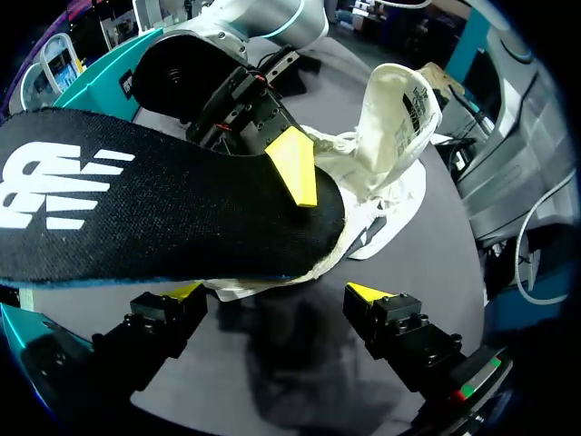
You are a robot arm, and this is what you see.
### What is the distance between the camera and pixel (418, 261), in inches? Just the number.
8.0

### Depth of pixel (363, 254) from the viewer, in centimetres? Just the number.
19.4

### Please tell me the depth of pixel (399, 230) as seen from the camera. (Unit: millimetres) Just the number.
206

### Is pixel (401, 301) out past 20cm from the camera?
No.

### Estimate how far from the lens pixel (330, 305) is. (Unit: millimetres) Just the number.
179

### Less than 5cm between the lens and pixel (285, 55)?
No.

